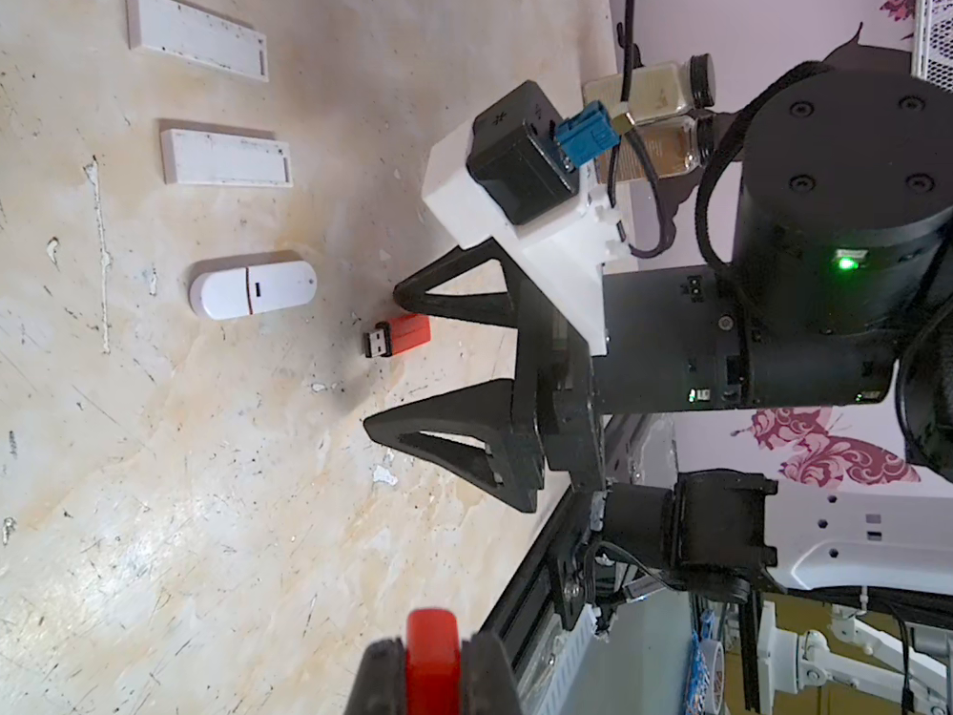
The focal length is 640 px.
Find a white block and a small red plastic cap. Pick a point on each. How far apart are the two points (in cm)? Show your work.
White block: pixel (170, 28), depth ≈ 21.9 cm
Small red plastic cap: pixel (430, 637), depth ≈ 8.9 cm
Gap across the image ≈ 16.0 cm
Depth gap = 21.9 - 8.9 = 13.0 cm
Distance = √(gap across the image² + depth gap²) = √(16.0² + 13.0²) = 20.6 cm
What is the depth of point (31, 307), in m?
0.186
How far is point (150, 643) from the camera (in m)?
0.216
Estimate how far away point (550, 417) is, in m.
0.247
